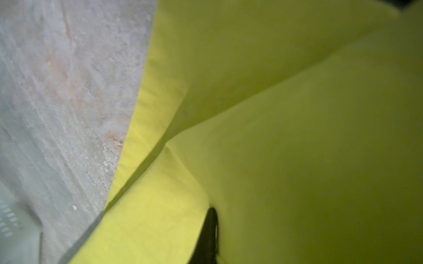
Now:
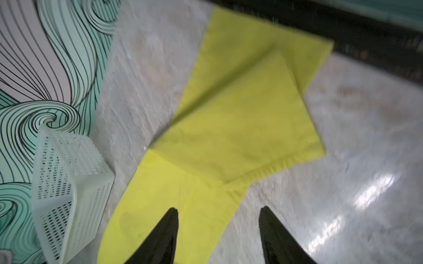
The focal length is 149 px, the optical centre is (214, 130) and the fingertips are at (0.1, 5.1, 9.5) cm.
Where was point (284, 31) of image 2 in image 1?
out of view
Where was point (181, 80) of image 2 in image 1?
[117, 110]
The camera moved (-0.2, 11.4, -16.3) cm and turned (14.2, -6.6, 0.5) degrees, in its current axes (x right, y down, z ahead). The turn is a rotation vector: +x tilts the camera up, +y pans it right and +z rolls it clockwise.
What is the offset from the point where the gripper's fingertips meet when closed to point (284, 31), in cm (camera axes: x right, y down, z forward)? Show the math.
Same point in image 1: out of view, so can't triangulate
Depth by eye ≈ 21.4 cm
Right of the camera ≈ 10.1 cm
Down from the camera ≈ -13.3 cm
From the fingertips = (right, down, depth) − fingertips = (10.1, -13.3, 21.4) − (0.1, 5.1, 9.5) = (10.0, -18.4, 11.9) cm
Between the fingers? no
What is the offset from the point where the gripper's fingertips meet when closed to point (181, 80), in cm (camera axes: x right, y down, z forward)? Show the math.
Same point in image 1: (117, 110)
Lens distortion: small
Without the rotation = (117, 110) rotated by (-14.2, 6.6, -0.5) degrees = (140, 148)
Parallax in y = 148 − 80 = 68 px
Pixels from centre = 148 − 130 = 18 px
Depth = (focal length × move down − pixels from centre × move ahead) / parallax = (149 × 11.4 − 18 × (-16.3)) / 68 = (1698.6 − (-293.4)) / 68 = 1992 / 68 = 29.3 cm
Right of the camera ≈ -6.6 cm
Down from the camera ≈ -9.3 cm
From the fingertips = (right, down, depth) − fingertips = (-6.6, -9.3, 29.3) − (0.1, 5.1, 9.5) = (-6.7, -14.4, 19.8) cm
Between the fingers? no
